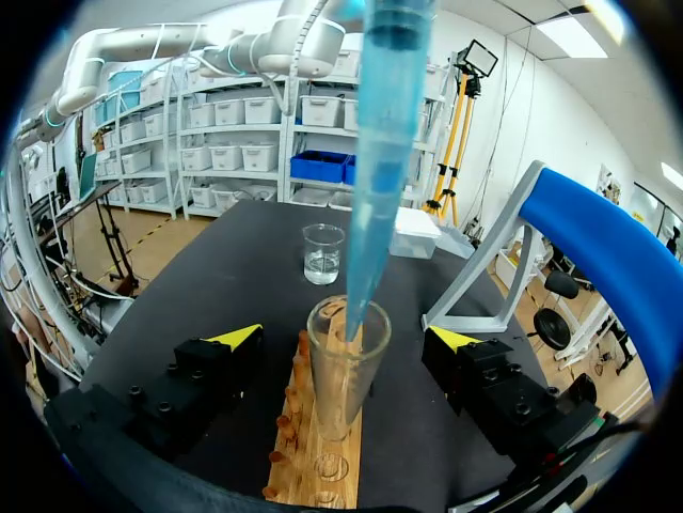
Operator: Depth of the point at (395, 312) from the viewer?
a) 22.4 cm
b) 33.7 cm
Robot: b
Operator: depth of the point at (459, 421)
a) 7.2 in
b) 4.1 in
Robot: a
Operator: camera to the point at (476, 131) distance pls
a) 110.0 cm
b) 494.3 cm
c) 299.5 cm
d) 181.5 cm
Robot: d
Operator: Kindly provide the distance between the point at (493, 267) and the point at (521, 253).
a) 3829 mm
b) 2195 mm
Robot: b
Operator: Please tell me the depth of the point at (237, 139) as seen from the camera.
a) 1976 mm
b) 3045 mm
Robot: a
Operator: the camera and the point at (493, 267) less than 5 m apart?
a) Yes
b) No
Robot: a
